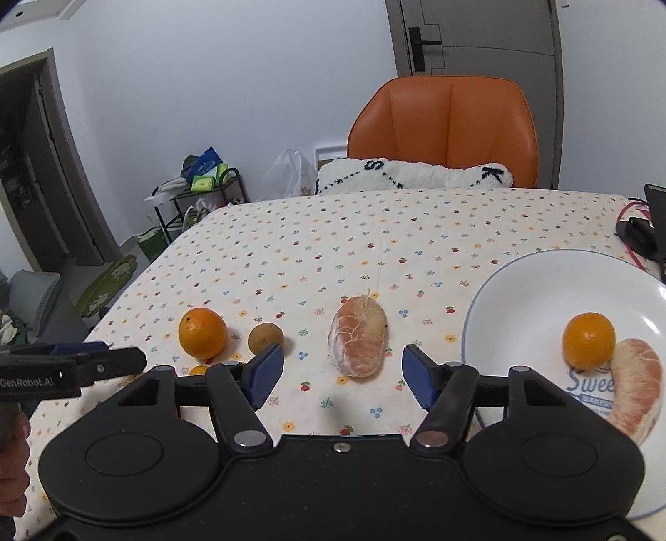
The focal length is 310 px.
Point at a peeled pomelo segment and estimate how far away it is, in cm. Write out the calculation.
Location: (358, 342)
Edges: (329, 332), (386, 340)
Apparent span = sqrt((386 - 329)^2 + (340 - 332)^2) = 58 px
Actual span: about 4.1 cm
Depth = focal length * actual span / apparent span = 310 * 4.1 / 58 = 21.9 cm
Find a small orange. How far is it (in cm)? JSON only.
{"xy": [587, 340], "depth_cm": 14.3}
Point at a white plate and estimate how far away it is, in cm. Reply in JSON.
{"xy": [536, 287], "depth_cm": 19.8}
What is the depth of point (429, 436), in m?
0.058
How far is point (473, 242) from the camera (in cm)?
30.1
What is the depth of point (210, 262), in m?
0.359
